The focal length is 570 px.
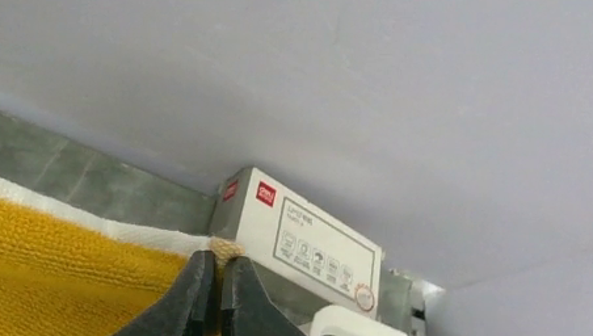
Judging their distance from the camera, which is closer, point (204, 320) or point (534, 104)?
point (204, 320)

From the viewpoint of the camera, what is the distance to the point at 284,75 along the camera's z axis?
0.272 m

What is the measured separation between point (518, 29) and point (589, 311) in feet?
0.798

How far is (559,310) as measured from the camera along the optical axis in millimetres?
413

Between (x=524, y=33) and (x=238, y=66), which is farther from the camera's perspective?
(x=238, y=66)

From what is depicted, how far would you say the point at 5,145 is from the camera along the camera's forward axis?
26.9cm

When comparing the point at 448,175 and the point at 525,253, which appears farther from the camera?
the point at 525,253

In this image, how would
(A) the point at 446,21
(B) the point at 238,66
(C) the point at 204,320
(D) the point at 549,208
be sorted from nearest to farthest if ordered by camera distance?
(C) the point at 204,320
(A) the point at 446,21
(B) the point at 238,66
(D) the point at 549,208

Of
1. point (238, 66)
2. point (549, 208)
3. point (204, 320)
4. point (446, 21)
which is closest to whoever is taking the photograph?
point (204, 320)

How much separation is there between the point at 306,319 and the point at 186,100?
0.526 feet

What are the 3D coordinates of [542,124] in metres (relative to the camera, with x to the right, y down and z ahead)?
(0.121, -0.021, 0.294)

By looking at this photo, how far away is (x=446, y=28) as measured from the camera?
243mm

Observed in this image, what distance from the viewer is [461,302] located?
474mm

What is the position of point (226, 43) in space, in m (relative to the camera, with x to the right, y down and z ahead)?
(-0.032, -0.055, 0.253)

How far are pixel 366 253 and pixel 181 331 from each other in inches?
11.41

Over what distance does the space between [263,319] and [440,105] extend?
0.214 meters

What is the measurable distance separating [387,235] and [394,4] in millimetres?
209

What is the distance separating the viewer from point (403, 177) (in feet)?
1.132

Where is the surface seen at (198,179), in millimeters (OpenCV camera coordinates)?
(-60, 7, 341)

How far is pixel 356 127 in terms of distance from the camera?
0.304 m

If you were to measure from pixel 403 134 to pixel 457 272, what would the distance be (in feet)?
0.631

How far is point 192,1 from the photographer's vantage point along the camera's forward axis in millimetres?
232

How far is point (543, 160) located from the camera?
32.2cm
